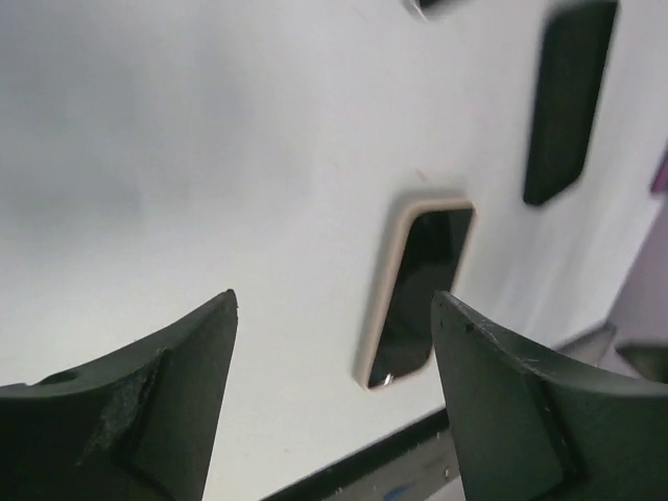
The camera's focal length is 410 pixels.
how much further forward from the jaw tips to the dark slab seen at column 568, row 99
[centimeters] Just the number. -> 20.9
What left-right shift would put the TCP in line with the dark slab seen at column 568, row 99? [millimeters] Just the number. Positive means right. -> +182
